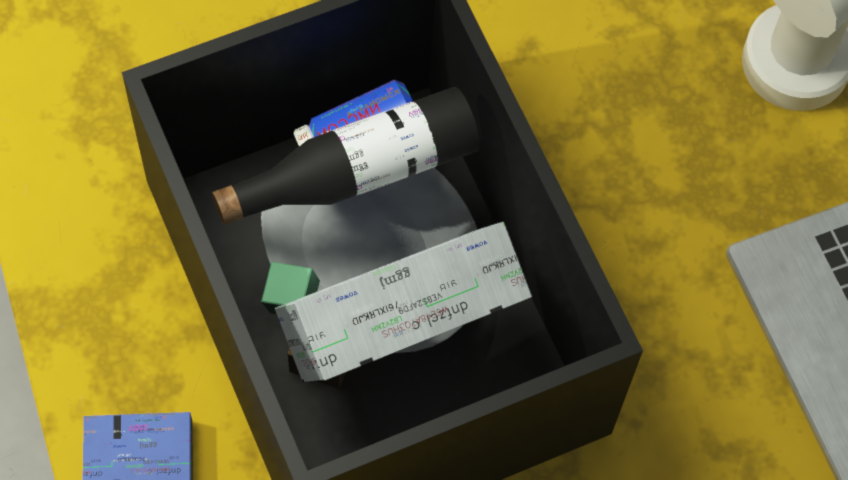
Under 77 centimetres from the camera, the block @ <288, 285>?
No.

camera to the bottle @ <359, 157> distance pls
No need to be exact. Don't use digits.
One hundred seventy-one centimetres.

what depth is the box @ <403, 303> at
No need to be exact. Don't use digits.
One hundred sixty-seven centimetres.

